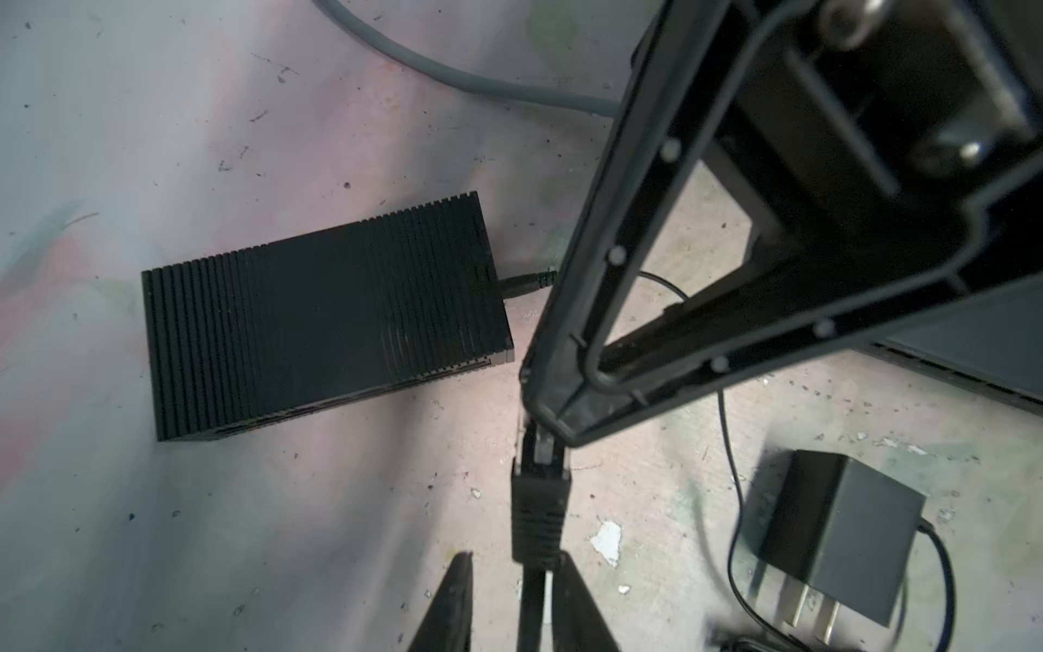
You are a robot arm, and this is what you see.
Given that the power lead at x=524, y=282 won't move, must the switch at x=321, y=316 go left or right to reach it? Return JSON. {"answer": "right"}
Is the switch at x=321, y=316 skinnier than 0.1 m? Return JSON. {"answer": true}
